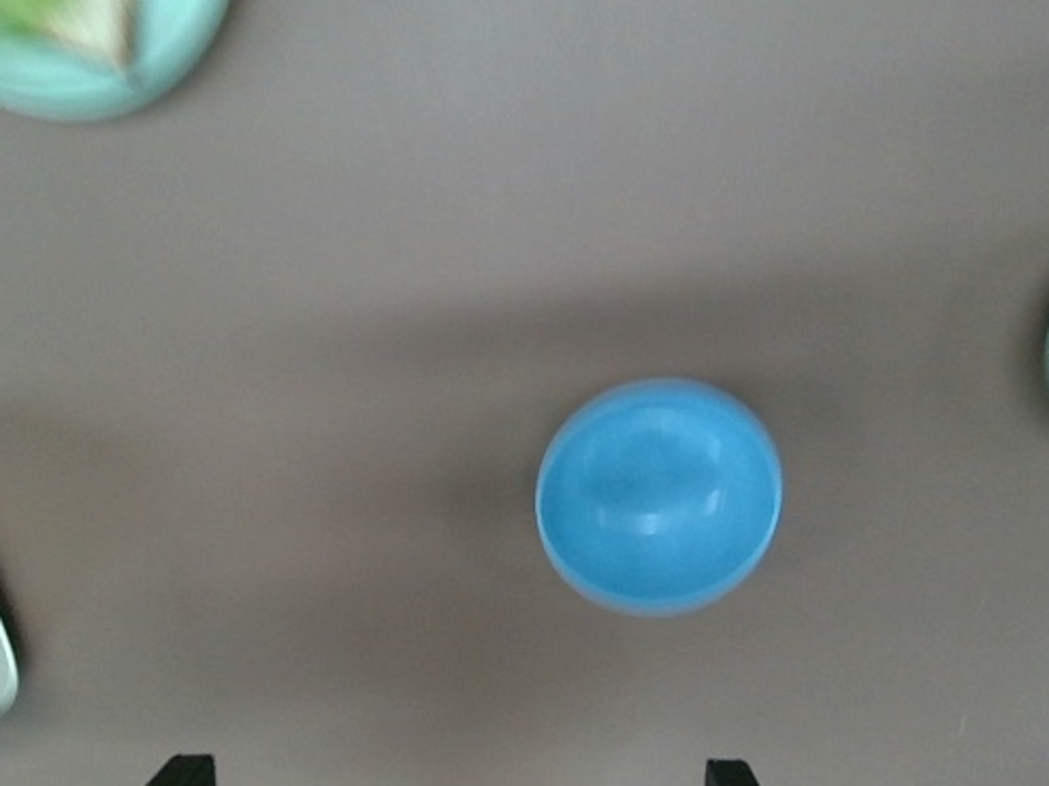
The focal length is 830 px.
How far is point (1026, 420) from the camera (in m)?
0.482
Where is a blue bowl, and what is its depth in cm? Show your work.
Location: (659, 482)
Endpoints: (536, 497), (781, 497)
Apparent size = 781 - 536 = 245 px
Actual size ≈ 13.6 cm
Distance = focal length · actual size / apparent size = 830 · 13.6 / 245 = 46.1 cm
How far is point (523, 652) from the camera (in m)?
0.553
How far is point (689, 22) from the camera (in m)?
0.413
